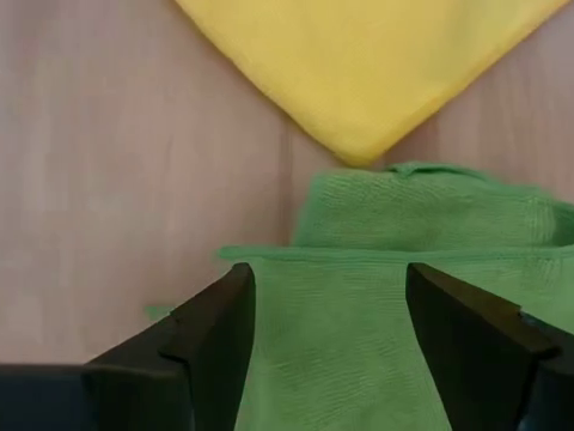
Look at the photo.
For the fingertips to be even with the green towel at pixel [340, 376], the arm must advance 27 mm.
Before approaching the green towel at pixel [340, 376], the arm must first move 8 mm right and 56 mm down.
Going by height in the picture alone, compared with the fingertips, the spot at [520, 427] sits lower.
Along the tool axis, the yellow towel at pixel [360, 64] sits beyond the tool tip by 75 mm.
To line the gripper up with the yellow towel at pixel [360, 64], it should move 17 mm right and 61 mm up.
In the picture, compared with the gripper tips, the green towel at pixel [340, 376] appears lower.
